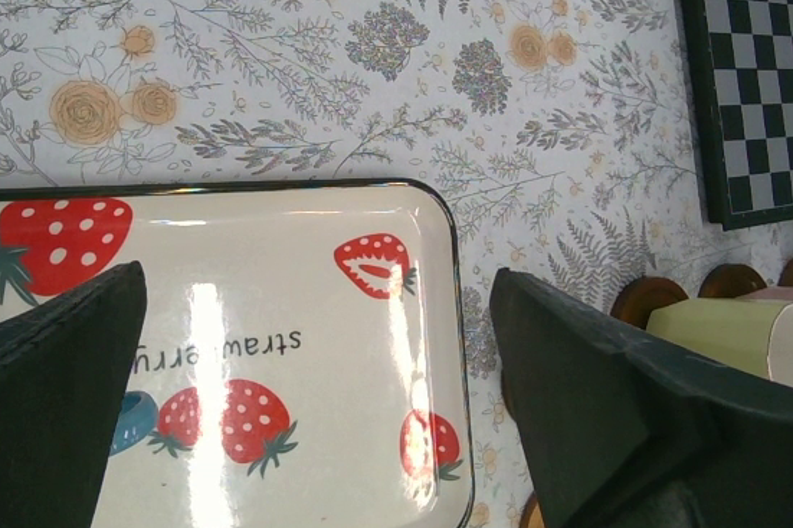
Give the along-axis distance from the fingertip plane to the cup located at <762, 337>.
13.5 cm
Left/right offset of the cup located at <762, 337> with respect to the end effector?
Right 32.1 cm
